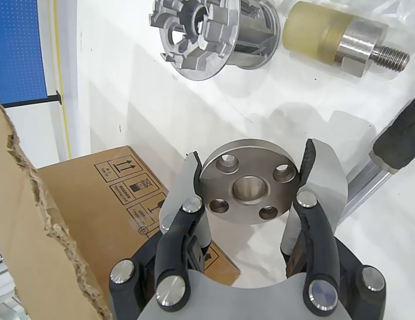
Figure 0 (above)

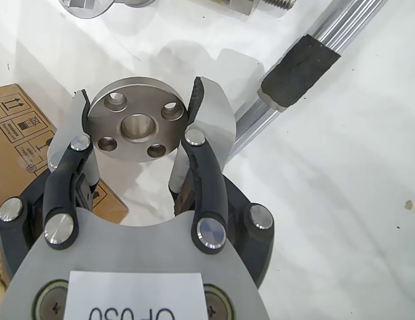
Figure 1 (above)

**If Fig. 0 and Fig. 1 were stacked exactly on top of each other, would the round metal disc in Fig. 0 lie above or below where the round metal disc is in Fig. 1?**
below

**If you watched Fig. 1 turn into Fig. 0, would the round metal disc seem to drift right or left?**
right

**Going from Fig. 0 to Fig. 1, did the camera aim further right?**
yes

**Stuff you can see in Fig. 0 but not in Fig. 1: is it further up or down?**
up

